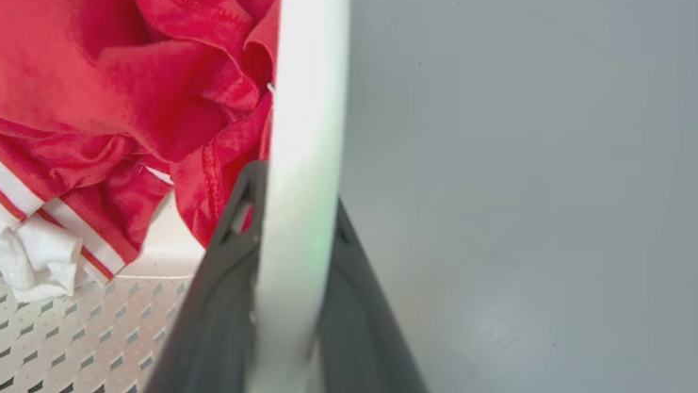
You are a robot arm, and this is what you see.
ok so the spot at pixel [115, 145] and the spot at pixel [109, 278], which one is further away from the camera in this shot
The spot at pixel [109, 278]
Is the spot at pixel [565, 212] farther from the camera than the spot at pixel [23, 366], or is it the other way around?
The spot at pixel [565, 212]
The spot at pixel [14, 171] is how far from the camera?
17.0 cm
What's the 3D distance the spot at pixel [23, 366] to the spot at pixel [137, 115]?
11.8 cm
Please report the distance between the lens and the spot at pixel [112, 263].
21.0 cm
Report the point-to-point distance between the spot at pixel [14, 171] and the spot at pixel [115, 145].
4.2 cm
